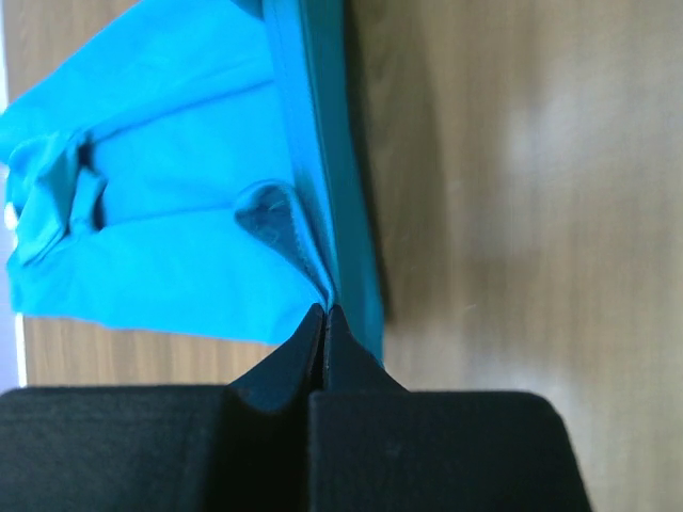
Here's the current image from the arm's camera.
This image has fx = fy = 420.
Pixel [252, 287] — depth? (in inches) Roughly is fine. Roughly 11 in from the viewpoint.
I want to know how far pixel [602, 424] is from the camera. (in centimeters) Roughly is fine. 17 cm, roughly.
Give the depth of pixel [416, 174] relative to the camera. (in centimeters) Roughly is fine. 21 cm.
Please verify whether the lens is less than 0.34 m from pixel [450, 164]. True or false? True
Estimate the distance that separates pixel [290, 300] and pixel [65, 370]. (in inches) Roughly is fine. Somewhere around 14 in.
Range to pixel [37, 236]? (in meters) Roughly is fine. Roughly 0.41 m.
